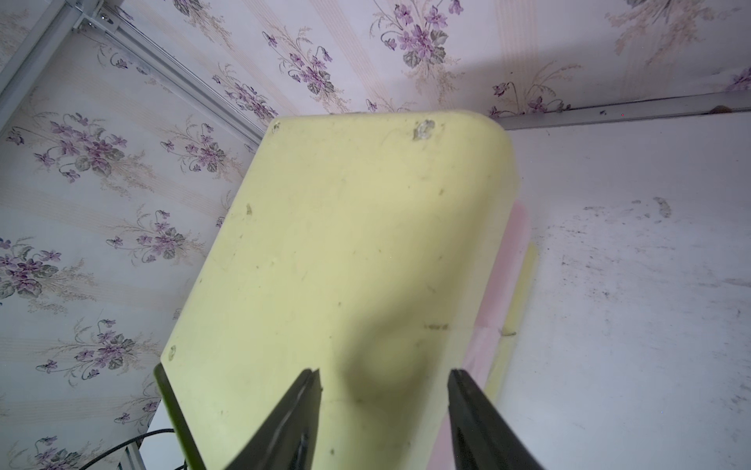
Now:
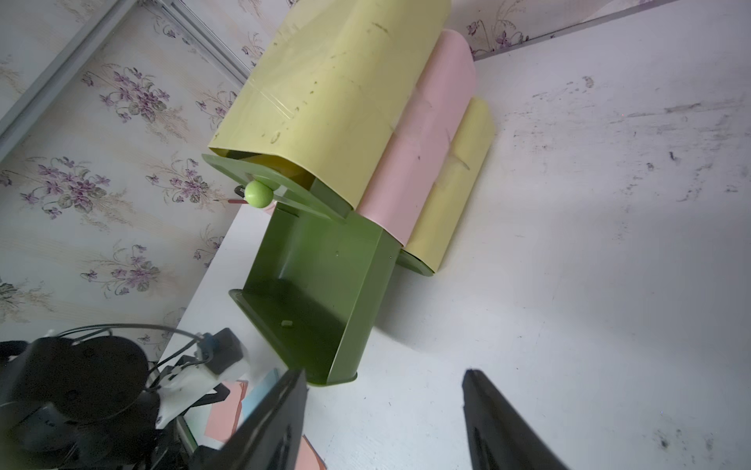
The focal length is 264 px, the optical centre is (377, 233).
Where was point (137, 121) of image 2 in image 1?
[88, 178]
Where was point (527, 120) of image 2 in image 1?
[578, 244]
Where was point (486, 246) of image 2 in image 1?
[532, 425]
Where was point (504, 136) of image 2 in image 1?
[549, 261]
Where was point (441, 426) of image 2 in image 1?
out of view
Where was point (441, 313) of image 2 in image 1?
out of view
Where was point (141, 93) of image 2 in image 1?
[89, 142]
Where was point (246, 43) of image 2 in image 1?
[217, 72]
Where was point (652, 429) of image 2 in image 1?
out of view
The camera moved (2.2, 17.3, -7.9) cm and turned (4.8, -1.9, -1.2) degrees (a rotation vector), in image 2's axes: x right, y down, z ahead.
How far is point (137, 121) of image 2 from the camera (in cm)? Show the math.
In image 1: (88, 178)
Lens distortion: small, but non-square pixels can throw off triangulation
Depth ≈ 60.1 cm
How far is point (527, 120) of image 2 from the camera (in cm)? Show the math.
In image 1: (578, 244)
Lens distortion: small, but non-square pixels can throw off triangulation
Depth ≈ 34.1 cm
